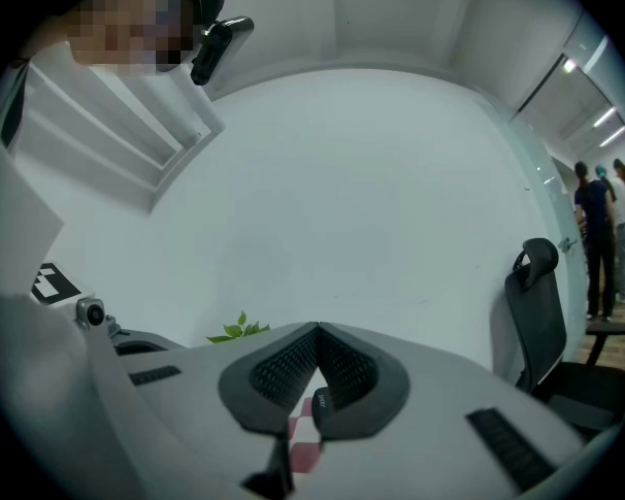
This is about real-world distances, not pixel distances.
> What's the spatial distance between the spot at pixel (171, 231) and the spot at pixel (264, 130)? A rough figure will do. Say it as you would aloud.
Six hundred seventy-eight millimetres.
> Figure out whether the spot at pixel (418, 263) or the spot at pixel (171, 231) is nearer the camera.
The spot at pixel (418, 263).
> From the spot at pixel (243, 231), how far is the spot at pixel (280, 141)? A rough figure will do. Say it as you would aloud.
Four hundred forty-four millimetres.
